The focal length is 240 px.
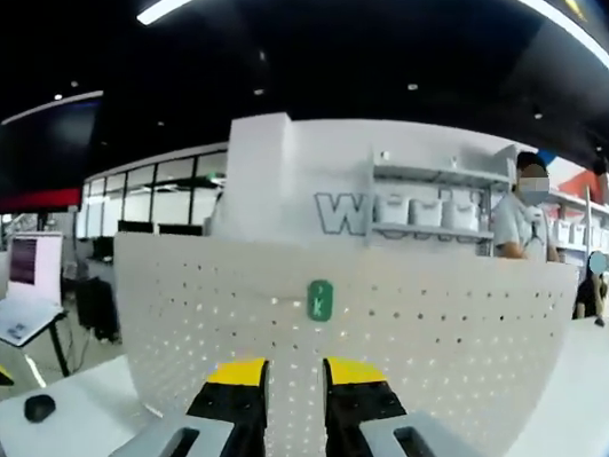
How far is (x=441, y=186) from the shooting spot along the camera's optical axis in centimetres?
240.6

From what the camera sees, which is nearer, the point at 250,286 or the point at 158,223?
the point at 250,286

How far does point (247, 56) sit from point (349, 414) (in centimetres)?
241.9

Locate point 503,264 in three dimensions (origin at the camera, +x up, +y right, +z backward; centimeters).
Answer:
(-3.3, 21.2, -19.2)

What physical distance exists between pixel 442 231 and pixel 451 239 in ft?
2.202

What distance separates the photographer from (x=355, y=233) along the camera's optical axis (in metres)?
2.667

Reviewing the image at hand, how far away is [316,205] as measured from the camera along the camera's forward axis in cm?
278.6

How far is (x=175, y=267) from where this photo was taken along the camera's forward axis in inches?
11.47

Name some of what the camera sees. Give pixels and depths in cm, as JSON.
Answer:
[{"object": "white pegboard mounting plate", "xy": [441, 341], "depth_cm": 20.5}]

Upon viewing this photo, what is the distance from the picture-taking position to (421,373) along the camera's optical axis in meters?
0.208

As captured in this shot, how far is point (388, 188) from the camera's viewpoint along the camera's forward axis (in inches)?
99.15

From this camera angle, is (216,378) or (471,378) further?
(471,378)

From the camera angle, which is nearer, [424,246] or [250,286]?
[250,286]

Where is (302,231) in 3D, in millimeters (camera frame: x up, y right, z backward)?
(-40, -19, -2812)

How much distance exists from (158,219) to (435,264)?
180.50 inches

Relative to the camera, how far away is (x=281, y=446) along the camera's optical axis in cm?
24.6

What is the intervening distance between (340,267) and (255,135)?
2801 millimetres

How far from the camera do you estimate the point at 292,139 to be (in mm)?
2845
